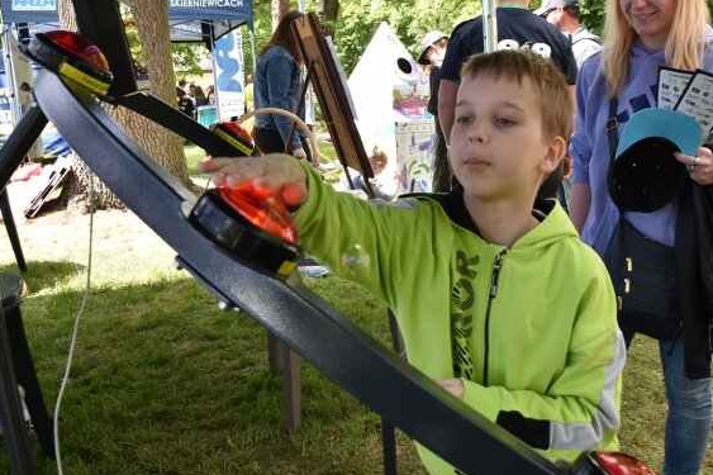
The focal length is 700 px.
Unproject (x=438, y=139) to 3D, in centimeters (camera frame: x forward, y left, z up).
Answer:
(601, -72, 84)

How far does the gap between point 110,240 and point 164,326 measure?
113 inches

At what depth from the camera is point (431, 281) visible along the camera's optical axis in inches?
54.4

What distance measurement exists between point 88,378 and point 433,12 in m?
30.0

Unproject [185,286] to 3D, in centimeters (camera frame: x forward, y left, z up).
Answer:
(567, 135, -39)

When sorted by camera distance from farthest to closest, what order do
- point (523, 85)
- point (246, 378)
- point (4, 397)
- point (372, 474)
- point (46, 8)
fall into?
point (46, 8)
point (246, 378)
point (372, 474)
point (523, 85)
point (4, 397)

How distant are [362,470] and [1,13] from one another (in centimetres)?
1138

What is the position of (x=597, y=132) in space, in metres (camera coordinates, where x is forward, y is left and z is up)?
(2.27, -0.80, 0.35)

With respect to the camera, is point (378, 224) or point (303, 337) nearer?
point (303, 337)

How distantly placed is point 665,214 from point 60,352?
364cm

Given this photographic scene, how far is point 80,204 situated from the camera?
8544mm

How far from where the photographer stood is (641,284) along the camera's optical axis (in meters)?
2.11

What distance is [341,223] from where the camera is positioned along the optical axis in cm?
123

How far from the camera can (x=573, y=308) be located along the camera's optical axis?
1.31 meters

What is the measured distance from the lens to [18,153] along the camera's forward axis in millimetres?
1021

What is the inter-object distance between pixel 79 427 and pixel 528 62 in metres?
2.85

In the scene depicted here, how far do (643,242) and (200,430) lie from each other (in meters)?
2.22

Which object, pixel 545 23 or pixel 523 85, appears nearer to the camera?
pixel 523 85

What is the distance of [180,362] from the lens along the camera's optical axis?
416 centimetres

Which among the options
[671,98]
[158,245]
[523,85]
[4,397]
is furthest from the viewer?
[158,245]

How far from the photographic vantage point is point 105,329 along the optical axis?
4746 millimetres

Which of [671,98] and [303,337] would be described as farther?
[671,98]

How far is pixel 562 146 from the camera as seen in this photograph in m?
1.45
